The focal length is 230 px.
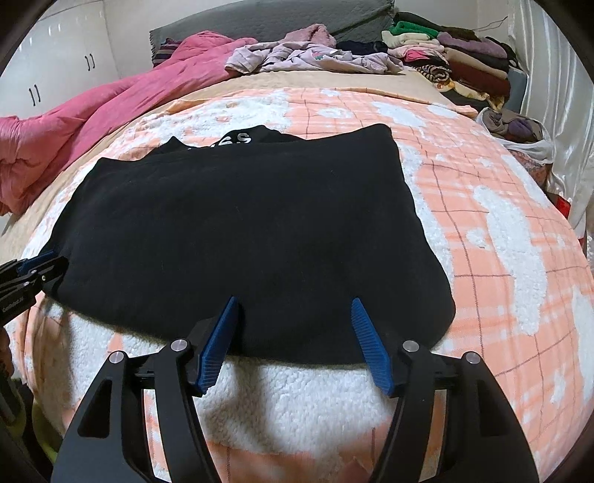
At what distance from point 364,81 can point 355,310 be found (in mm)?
705

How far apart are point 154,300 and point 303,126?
0.954 ft

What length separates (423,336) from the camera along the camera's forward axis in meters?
0.105

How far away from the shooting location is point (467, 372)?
0.178ft

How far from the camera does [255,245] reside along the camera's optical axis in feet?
0.476

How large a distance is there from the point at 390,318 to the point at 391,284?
2.0 cm

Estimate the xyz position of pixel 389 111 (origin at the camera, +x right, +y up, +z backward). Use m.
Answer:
(0.177, 0.250, -0.350)

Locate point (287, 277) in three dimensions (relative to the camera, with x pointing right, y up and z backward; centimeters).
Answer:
(-0.5, -2.0, -13.2)

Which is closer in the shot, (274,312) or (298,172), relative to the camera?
(274,312)

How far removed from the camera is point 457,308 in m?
0.117

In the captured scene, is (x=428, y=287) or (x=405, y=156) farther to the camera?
(x=405, y=156)

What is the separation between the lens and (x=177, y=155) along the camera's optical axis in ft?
0.778

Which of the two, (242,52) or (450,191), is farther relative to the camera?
(242,52)

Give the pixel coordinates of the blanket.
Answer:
[493,207]

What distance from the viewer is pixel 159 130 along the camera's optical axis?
36.8 centimetres

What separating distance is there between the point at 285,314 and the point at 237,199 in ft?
0.314

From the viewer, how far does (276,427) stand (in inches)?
3.64

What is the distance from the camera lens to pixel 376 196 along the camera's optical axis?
15.9cm
